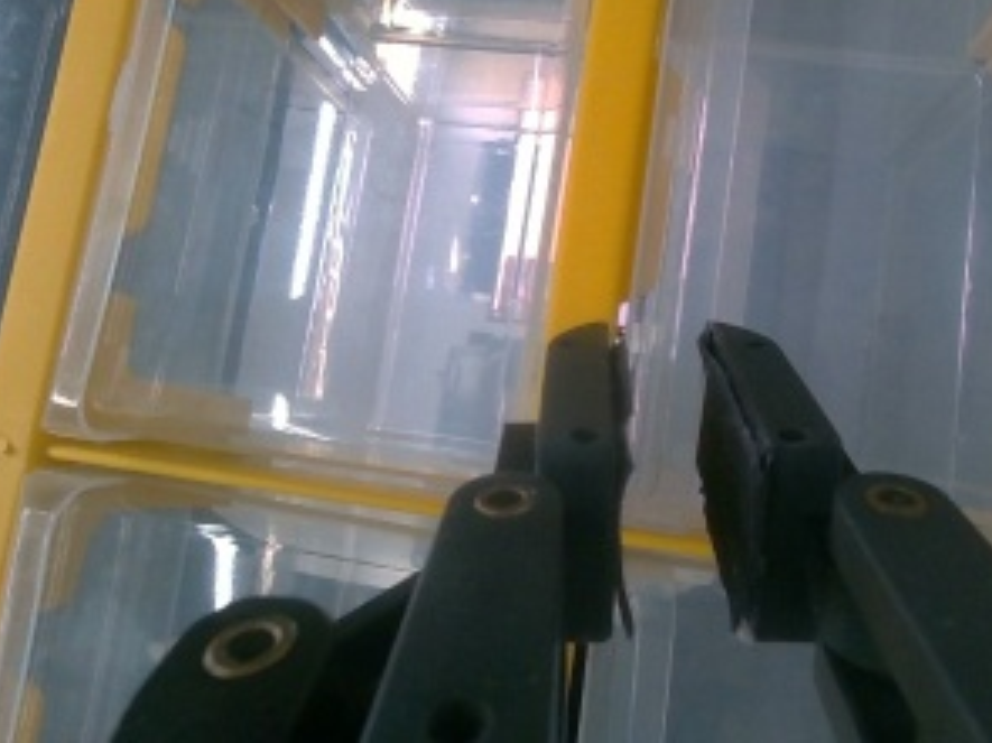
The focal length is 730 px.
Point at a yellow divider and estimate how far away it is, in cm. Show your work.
Location: (613, 156)
Endpoints: (574, 133), (647, 142)
Apparent size = √((647 - 574)² + (142 - 133)²) = 74 px
Real size ≈ 1.0 cm
Depth = focal length × real size / apparent size = 730 × 1.0 / 74 = 9.9 cm
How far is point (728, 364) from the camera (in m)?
0.09
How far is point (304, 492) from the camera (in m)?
0.10
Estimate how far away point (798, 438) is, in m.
0.07
